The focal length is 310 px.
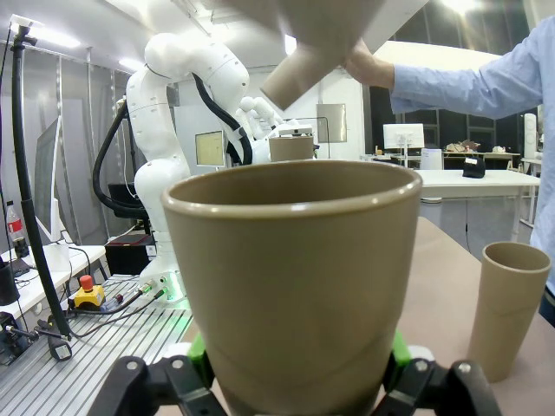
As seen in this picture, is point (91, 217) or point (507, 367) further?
point (91, 217)

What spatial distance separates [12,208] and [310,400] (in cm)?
133.9

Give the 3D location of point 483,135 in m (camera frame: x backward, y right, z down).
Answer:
(-5.197, 4.181, -1.690)

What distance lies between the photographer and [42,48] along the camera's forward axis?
2.546 metres

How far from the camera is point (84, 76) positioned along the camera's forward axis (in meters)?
3.418

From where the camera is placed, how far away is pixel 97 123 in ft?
12.634

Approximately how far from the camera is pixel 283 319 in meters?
0.075

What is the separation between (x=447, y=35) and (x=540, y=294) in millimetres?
6308

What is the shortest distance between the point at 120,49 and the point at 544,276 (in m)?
4.756

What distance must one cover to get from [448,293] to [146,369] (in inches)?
21.87

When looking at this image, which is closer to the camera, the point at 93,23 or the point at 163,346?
the point at 163,346

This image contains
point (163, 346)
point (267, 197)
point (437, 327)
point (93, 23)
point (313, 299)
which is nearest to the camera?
point (313, 299)

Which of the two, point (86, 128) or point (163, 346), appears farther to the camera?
point (86, 128)

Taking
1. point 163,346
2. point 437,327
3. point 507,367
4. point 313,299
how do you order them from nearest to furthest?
point 313,299, point 507,367, point 437,327, point 163,346

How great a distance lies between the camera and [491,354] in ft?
0.897

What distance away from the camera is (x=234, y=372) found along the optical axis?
8.9 cm

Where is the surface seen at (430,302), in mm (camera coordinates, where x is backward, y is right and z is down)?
(-490, 269, 146)

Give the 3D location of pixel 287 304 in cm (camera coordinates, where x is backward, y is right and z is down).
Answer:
(-7.3, 0.2, 2.1)

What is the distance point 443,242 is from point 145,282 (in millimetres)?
837

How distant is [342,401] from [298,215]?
6.9 centimetres

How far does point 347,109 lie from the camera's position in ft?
17.196

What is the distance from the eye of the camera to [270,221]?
0.066 m

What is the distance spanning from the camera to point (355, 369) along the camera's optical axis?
3.39 inches
